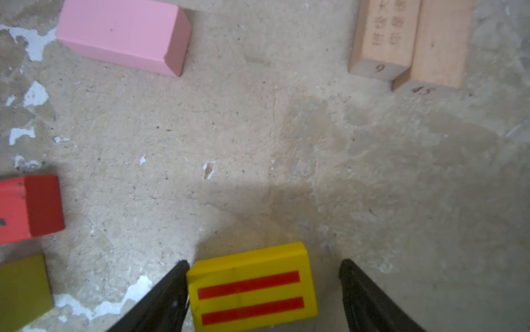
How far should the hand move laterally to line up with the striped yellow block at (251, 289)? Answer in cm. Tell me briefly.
Just about 0.5 centimeters to the left.

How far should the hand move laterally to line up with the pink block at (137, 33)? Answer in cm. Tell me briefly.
Just about 6.2 centimeters to the left.

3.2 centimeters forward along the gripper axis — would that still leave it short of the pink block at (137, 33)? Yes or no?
Yes

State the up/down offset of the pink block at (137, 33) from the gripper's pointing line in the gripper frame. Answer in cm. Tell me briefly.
10.0 centimeters up in the tool frame.

